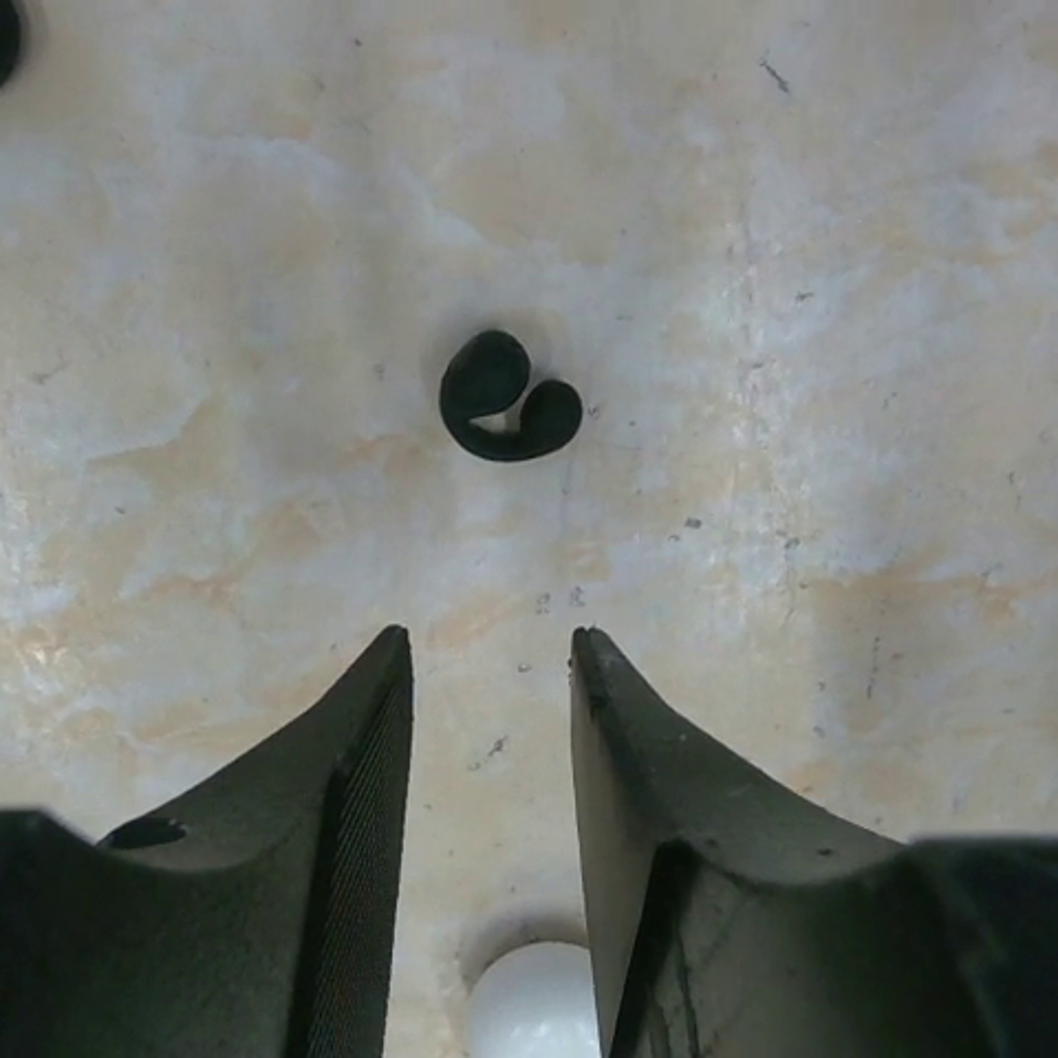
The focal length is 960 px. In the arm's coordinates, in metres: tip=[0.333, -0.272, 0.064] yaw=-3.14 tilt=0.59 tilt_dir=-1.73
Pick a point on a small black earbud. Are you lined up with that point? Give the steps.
Small black earbud: at (486, 380)
Spot straight below the gripper: (466, 557)
Gap right in the image ≈ 0.003 m
Gap up in the image ≈ 0.037 m
Image right, in the arm's axes = (cos(yaw), sin(yaw)) = (cos(-3.14), sin(-3.14)) = (-1.000, -0.002)
Image up, in the arm's axes = (-sin(yaw), cos(yaw)) = (0.002, -1.000)
Move = gap right * image right + gap up * image up = 0.003 * (-1.000, -0.002) + 0.037 * (0.002, -1.000) = (-0.003, -0.037) m
New position = tip + move = (0.333, -0.272) + (-0.003, -0.037) = (0.330, -0.309) m
Distance to move = sqrt((-0.003)^2 + (-0.037)^2) = 0.037 m
Lined up (within 0.02 m)? 0.037 >= 0.02, so no
